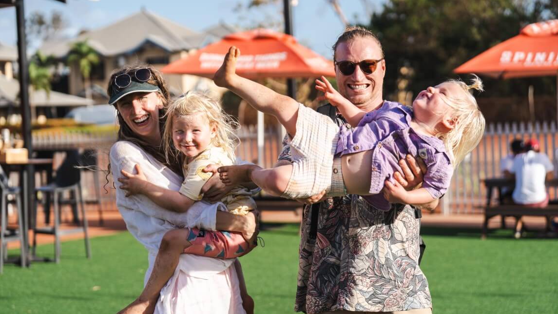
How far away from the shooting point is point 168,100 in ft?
11.3

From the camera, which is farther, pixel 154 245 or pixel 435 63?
pixel 435 63

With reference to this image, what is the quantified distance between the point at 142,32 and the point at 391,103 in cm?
6014

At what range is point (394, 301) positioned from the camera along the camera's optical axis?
9.37 feet

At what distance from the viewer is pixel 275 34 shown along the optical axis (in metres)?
12.0

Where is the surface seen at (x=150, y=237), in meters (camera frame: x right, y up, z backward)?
(-0.58, -0.37, -3.06)

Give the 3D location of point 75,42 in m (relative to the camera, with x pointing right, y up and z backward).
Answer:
(-17.30, 9.70, -57.20)

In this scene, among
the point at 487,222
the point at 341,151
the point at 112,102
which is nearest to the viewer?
the point at 341,151

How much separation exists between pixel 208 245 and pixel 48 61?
6143 centimetres

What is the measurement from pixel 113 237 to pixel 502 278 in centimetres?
671

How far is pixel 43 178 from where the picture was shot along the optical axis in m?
16.7

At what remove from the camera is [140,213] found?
3.08 metres

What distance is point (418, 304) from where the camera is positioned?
2.91 m

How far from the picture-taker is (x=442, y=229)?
1172cm

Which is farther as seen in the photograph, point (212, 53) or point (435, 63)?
point (435, 63)

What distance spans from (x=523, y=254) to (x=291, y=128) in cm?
721

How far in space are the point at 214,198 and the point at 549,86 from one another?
113 ft

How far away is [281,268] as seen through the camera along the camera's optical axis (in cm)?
832

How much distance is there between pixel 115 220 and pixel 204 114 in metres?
12.0

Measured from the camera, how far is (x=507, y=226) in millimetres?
11862

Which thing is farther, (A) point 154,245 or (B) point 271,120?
(B) point 271,120

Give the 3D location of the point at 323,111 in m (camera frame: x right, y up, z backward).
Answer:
(0.21, 0.22, -3.24)

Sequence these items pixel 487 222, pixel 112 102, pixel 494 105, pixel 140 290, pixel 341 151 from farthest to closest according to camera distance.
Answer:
pixel 494 105 → pixel 487 222 → pixel 140 290 → pixel 112 102 → pixel 341 151
